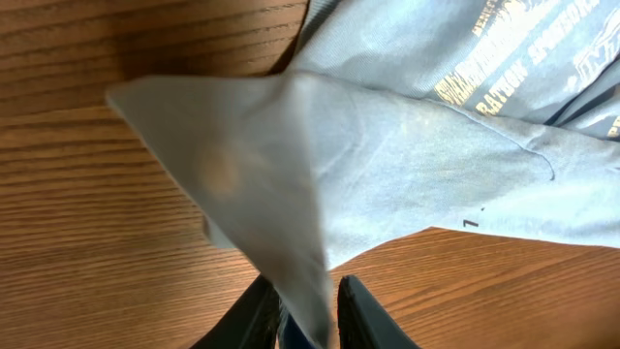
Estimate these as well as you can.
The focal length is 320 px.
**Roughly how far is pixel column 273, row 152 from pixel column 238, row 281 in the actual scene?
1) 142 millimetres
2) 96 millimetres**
2) 96 millimetres

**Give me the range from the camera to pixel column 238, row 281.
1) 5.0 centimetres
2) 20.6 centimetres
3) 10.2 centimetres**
2) 20.6 centimetres

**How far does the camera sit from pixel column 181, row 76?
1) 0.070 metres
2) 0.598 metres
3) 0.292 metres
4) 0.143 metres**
4) 0.143 metres

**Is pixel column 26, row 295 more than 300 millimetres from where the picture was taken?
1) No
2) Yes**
1) No

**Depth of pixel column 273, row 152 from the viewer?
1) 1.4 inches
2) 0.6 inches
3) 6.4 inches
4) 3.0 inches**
3) 6.4 inches

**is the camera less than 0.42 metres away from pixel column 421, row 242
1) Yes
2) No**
1) Yes

